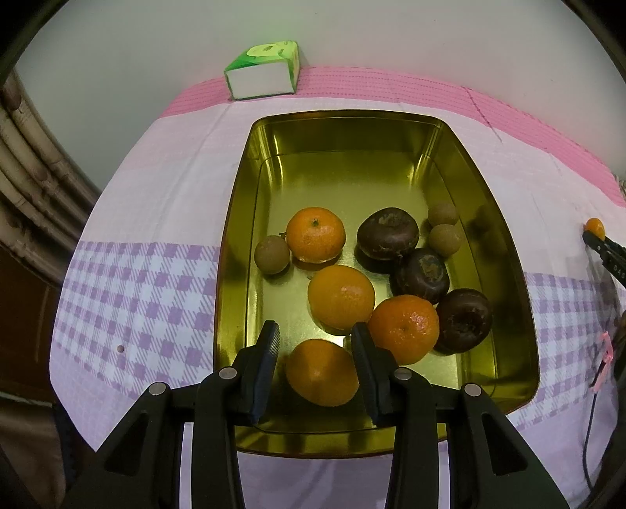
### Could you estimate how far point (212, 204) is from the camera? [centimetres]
It's 20 cm away.

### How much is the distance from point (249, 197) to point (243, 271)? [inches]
Somewhere around 2 in.

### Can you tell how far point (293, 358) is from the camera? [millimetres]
119 mm or so.

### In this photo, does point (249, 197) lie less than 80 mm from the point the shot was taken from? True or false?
False

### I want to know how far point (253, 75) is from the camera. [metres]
Close to 0.25 m.

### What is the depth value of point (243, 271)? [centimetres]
Around 15 cm.

